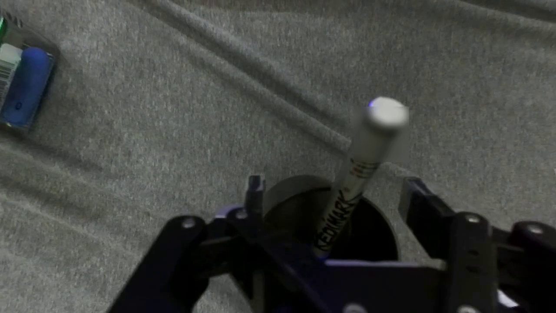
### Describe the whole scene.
A black gripper reaches in from the bottom of the view over a wrinkled grey cloth. Between its fingers, a pale marker with dark lettering stands tilted in or over a round dark holder. At the upper left edge is part of a clear item with blue and green parts.

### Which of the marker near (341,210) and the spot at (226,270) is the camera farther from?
the marker near (341,210)

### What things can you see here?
A marker, a round dark holder, a black gripper, grey cloth, and a partly visible clear item with blue and green parts.

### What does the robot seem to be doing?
Putting a marker into a holder, or taking it out.

